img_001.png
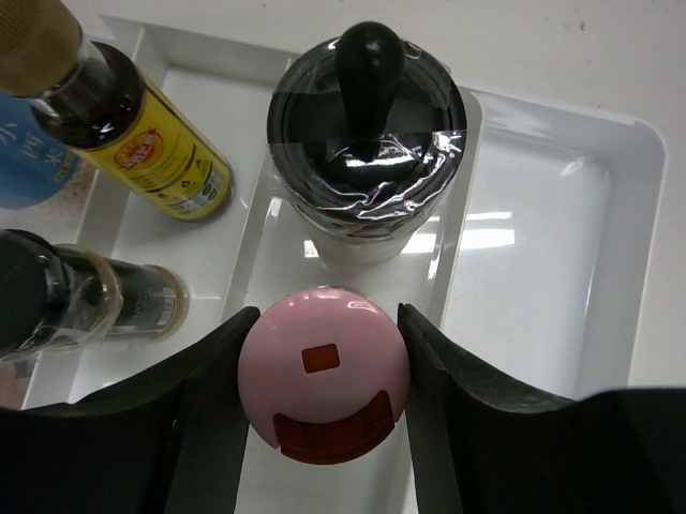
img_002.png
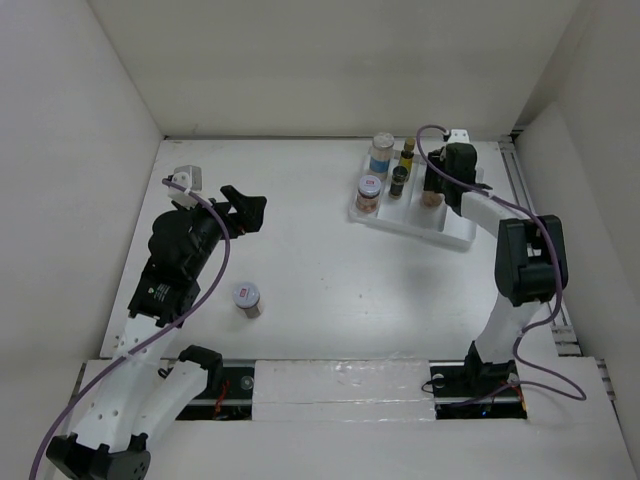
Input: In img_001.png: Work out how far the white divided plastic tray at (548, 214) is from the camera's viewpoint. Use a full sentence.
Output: Measured from the camera, the white divided plastic tray at (548, 214) is 23.7 cm away.
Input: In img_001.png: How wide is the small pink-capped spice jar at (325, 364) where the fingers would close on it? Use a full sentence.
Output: The breadth of the small pink-capped spice jar at (325, 364) is about 4.6 cm.
